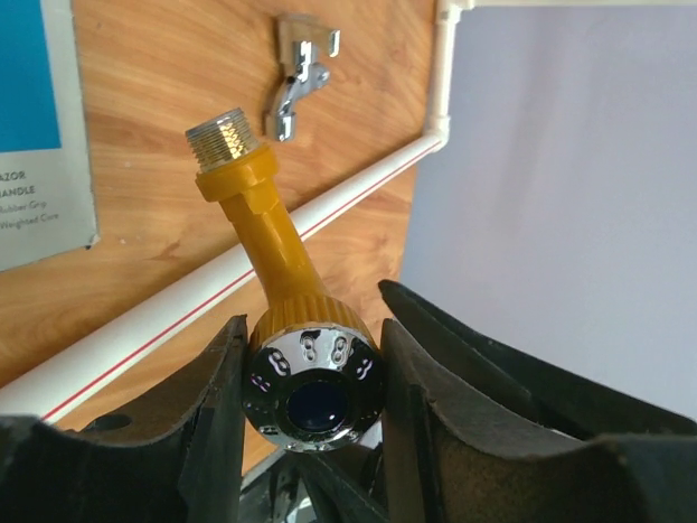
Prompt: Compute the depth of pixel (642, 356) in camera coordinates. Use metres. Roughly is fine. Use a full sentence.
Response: In camera coordinates, pixel (642, 356) has a depth of 0.70 metres.

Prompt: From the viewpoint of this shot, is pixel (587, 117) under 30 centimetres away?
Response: No.

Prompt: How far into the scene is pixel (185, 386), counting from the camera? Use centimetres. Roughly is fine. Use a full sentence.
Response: Along the camera's viewing axis, pixel (185, 386) is 9 centimetres out.

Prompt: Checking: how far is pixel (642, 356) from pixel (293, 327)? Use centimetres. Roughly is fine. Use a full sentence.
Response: Pixel (642, 356) and pixel (293, 327) sit about 72 centimetres from each other.

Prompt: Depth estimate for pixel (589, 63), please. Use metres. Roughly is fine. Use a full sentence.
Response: The depth of pixel (589, 63) is 0.70 metres.

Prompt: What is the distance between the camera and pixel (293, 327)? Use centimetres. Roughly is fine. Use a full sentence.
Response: The camera is separated from pixel (293, 327) by 12 centimetres.

